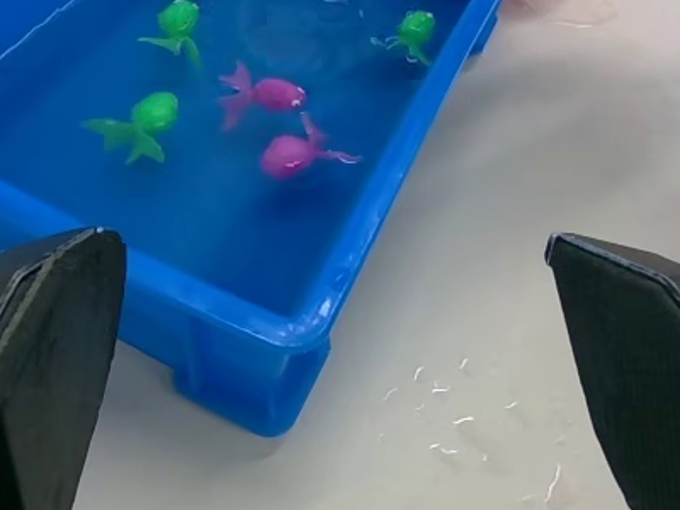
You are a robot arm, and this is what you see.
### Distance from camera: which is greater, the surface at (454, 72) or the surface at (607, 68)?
The surface at (607, 68).

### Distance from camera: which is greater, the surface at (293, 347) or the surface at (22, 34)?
The surface at (22, 34).

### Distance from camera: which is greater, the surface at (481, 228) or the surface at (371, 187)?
The surface at (481, 228).

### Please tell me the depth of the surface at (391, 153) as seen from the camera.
21.6 centimetres.

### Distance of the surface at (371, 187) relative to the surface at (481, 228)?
9.2 centimetres.

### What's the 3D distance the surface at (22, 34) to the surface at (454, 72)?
17.7 centimetres.

